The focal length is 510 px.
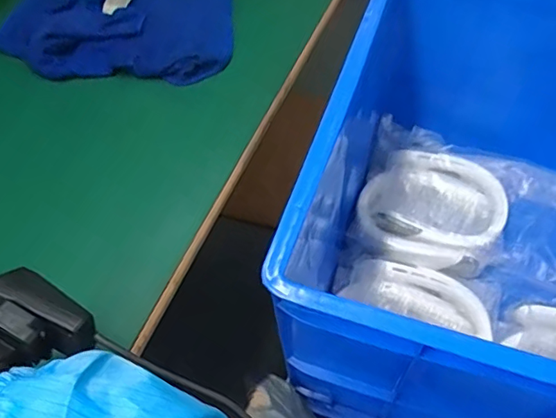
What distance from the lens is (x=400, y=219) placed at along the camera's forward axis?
0.863 meters

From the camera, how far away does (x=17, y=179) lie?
615 mm

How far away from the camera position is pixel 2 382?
0.904ft

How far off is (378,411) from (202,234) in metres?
0.425

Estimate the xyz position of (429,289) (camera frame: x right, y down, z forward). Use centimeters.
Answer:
(23.6, 12.4, 80.1)

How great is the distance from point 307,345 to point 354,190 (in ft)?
1.147

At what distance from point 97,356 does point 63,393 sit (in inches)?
1.48

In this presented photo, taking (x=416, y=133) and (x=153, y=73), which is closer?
(x=153, y=73)

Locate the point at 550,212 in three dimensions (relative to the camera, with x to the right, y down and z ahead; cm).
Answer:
(46.8, 0.6, 88.3)

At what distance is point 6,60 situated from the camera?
1.862 feet

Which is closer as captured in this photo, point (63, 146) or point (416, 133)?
point (63, 146)

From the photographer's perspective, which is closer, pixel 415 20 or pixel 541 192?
pixel 415 20

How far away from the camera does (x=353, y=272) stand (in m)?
0.822

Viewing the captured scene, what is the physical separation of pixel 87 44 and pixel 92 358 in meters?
0.412

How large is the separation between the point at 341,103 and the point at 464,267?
406mm

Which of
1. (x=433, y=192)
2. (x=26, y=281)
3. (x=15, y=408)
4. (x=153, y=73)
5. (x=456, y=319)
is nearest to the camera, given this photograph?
(x=15, y=408)

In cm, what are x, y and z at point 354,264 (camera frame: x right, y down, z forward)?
(12.3, 8.9, 82.9)

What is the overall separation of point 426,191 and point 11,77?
65.9 centimetres

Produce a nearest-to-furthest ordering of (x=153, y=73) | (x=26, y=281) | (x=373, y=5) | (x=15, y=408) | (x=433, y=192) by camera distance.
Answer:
(x=15, y=408) < (x=26, y=281) < (x=153, y=73) < (x=373, y=5) < (x=433, y=192)

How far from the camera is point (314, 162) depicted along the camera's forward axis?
0.511m

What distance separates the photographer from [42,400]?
0.848 ft

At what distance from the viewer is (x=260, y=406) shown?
644 millimetres

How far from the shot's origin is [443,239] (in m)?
0.833
